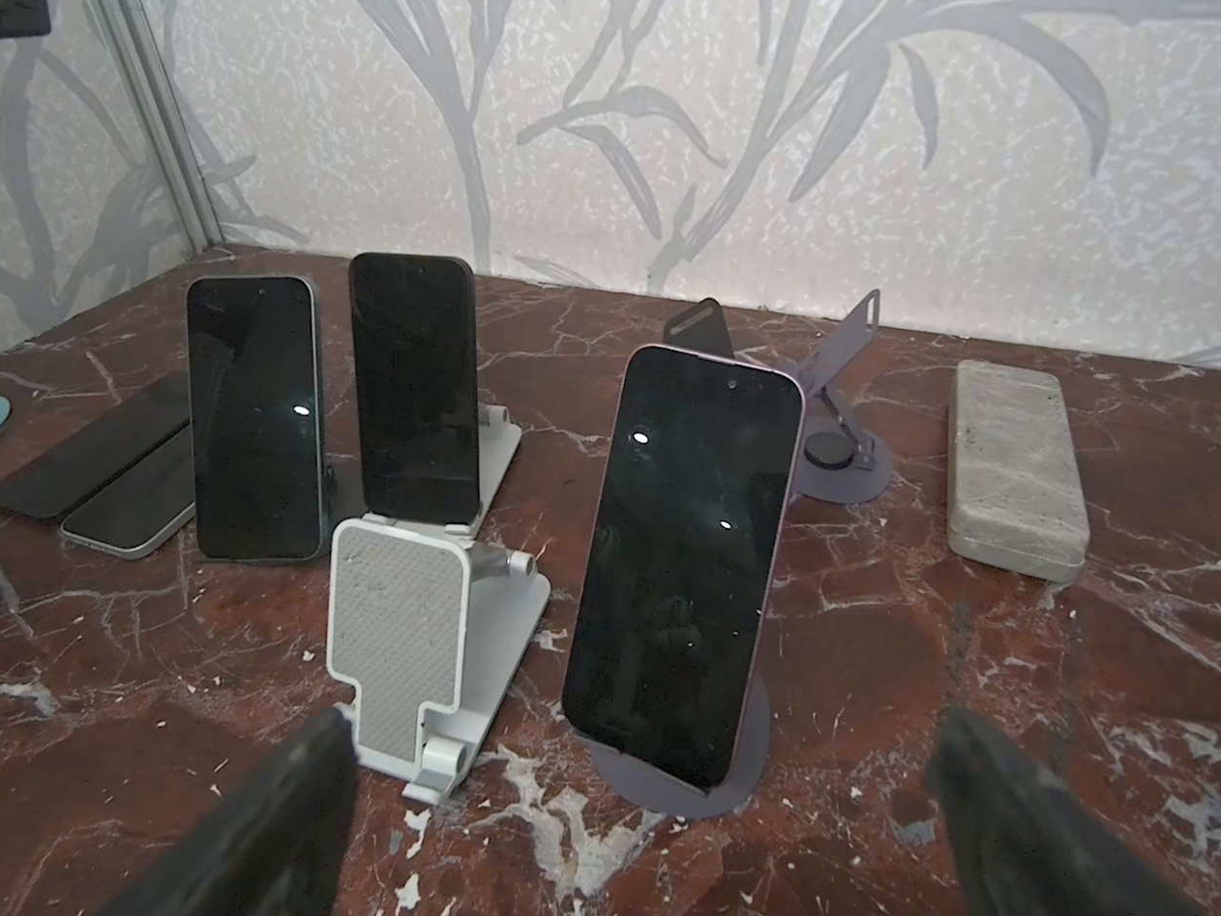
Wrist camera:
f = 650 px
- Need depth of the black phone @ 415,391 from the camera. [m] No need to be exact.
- 0.37 meters from the camera.
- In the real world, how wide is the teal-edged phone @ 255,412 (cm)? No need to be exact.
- About 7 centimeters, judging by the image.
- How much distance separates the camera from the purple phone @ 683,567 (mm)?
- 244 millimeters, roughly.
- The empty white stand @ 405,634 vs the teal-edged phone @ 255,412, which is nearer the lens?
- The empty white stand, it seems.
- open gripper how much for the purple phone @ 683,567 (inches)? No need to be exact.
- 3 inches
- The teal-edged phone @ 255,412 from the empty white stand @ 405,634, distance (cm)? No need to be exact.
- Around 16 centimeters, point to point.
